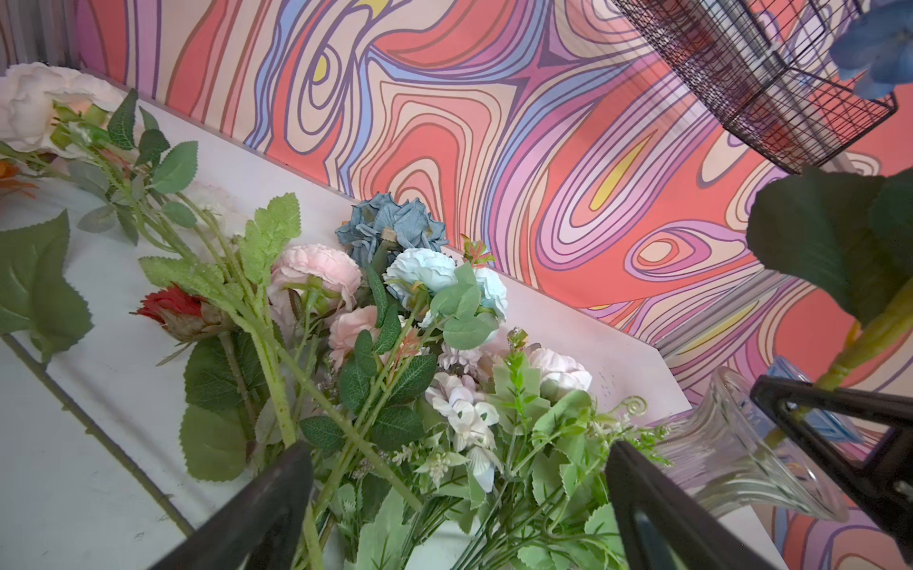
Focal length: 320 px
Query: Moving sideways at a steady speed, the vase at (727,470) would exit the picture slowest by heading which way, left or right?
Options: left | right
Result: left
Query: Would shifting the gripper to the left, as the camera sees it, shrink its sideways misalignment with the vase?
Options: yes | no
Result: no
